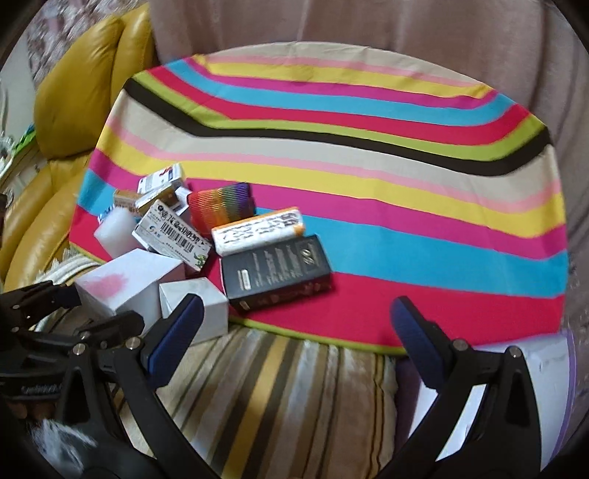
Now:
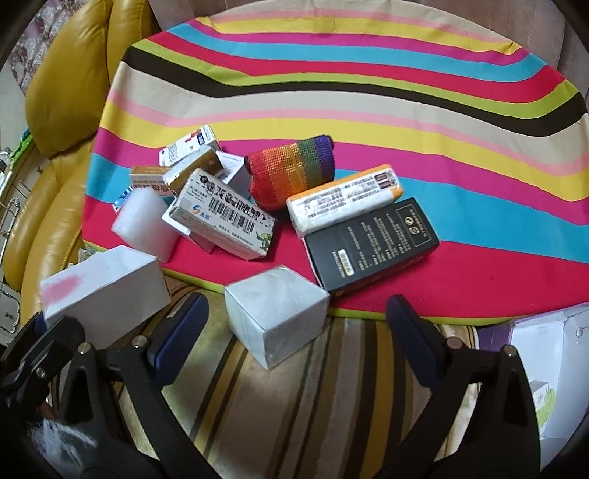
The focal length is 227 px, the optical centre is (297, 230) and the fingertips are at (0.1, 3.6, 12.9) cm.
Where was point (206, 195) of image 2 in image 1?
[160, 220]
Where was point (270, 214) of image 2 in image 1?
[207, 240]
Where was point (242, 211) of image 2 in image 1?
[185, 235]
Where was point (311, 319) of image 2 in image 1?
[214, 317]
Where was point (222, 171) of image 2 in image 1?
[179, 203]
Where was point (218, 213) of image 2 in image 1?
[167, 234]
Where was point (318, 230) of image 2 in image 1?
[232, 254]
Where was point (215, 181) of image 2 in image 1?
[168, 211]
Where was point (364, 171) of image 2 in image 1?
[275, 212]
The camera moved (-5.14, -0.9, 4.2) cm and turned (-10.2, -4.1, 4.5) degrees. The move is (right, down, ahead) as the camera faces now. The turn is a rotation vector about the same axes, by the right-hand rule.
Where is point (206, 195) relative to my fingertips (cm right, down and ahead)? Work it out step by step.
Same point in image 1: (160, 220)
Lens distortion: too large to triangulate
Depth by eye ≈ 13.7 cm
Right of the camera ≈ -5.9 cm
Down from the camera ≈ -2.2 cm
Offset = (right, down, depth) − fingertips = (-5.9, -2.2, 13.7) − (0.1, 3.6, 12.9) = (-6.0, -5.8, 0.8) cm
Would closing now pinch that exact spot? no
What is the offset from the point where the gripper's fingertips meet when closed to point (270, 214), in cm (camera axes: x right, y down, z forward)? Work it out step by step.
Same point in image 1: (207, 240)
Lens distortion: too large to triangulate
Depth by eye ≈ 17.1 cm
Right of the camera = (x − centre x) × depth ÷ focal length = (270 − 297) × 17.1 ÷ 227 = -2.0 cm
Down from the camera = (y − centre y) × depth ÷ focal length = (214 − 230) × 17.1 ÷ 227 = -1.2 cm
Offset = (right, down, depth) − fingertips = (-2.0, -1.2, 17.1) − (0.1, 3.6, 12.9) = (-2.1, -4.8, 4.2) cm
Would closing now pinch that exact spot? no
